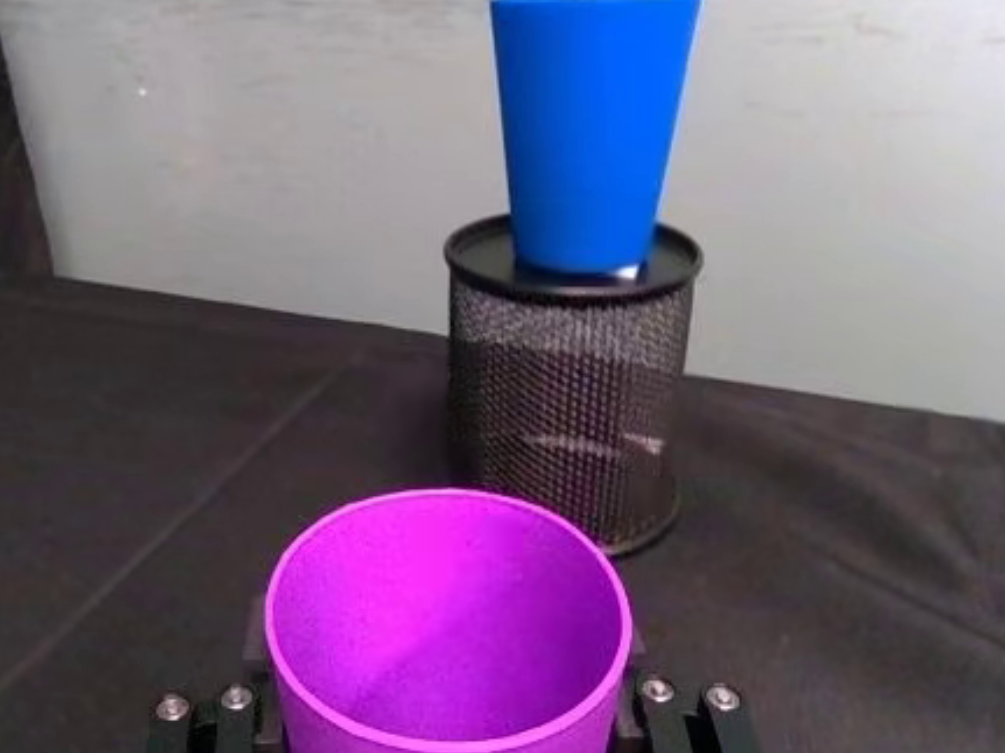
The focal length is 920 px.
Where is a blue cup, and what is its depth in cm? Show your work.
Location: (588, 61)
Opposite edges: (504, 132), (672, 132)
Apparent size = 672 - 504 = 168 px
True size ≈ 5.0 cm
Depth = focal length · true size / apparent size = 920 · 5.0 / 168 = 27.4 cm
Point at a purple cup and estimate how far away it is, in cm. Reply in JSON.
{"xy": [448, 630], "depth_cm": 16.1}
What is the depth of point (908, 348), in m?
0.630
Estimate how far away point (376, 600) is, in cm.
15.8
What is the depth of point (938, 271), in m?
0.604
